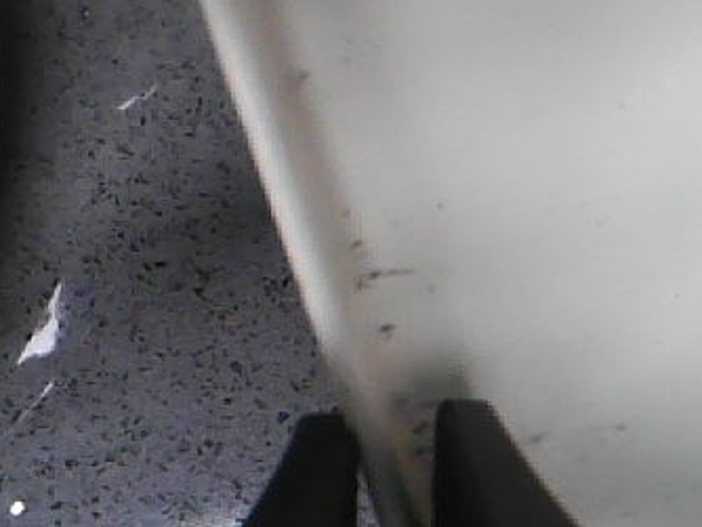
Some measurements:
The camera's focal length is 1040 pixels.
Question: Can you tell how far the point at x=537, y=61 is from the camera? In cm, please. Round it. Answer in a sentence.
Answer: Measured from the camera, the point at x=537, y=61 is 13 cm away.

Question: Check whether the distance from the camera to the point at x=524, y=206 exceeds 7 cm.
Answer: yep

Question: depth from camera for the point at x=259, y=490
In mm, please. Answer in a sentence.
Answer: The distance from the camera to the point at x=259, y=490 is 277 mm.

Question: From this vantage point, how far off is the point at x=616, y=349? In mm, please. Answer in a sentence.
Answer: The depth of the point at x=616, y=349 is 134 mm.

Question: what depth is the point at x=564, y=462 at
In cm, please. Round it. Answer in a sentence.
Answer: The point at x=564, y=462 sits 14 cm from the camera.

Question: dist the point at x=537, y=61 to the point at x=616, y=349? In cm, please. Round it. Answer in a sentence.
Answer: Measured point to point, the point at x=537, y=61 and the point at x=616, y=349 are 4 cm apart.

